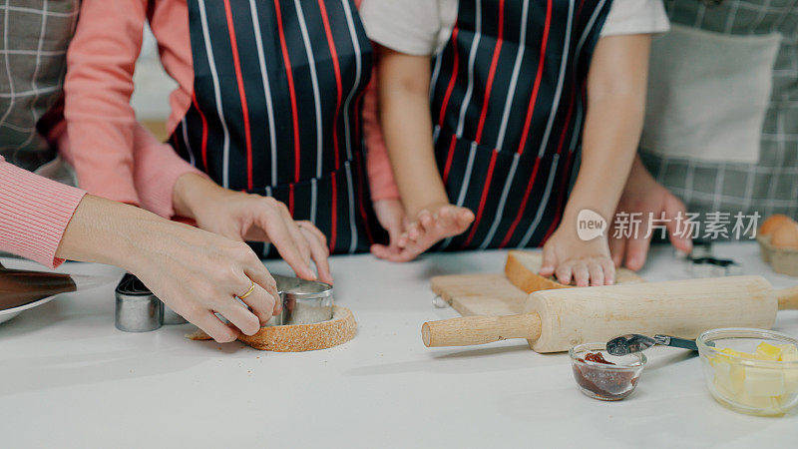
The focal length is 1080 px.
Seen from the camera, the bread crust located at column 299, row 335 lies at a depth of 85 cm.
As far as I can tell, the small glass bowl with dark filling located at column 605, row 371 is 77 cm from the camera.
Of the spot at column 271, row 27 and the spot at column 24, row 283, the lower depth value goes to the spot at column 24, row 283.
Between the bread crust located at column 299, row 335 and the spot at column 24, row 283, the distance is 23 cm.
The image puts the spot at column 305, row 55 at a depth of 105 cm.
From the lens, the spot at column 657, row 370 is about 83 cm away.
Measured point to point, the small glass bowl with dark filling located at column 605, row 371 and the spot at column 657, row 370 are 9 cm apart.
